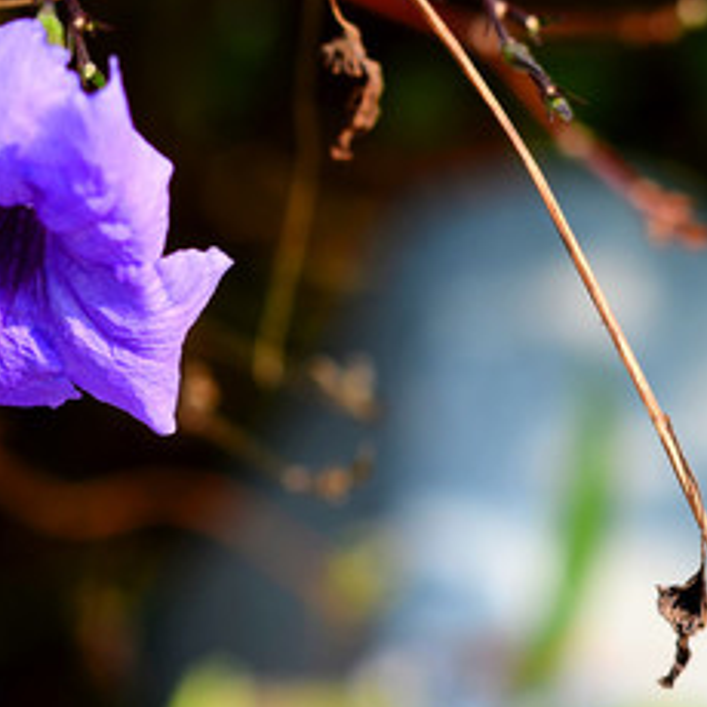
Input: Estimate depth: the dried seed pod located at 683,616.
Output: 22.3 centimetres
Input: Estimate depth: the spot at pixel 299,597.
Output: 50.5 centimetres
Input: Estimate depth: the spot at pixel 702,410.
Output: 49.2 centimetres
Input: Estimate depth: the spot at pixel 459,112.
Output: 58.4 centimetres
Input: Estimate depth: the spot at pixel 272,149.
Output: 57.6 centimetres
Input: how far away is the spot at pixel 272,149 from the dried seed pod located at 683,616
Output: 36.2 centimetres
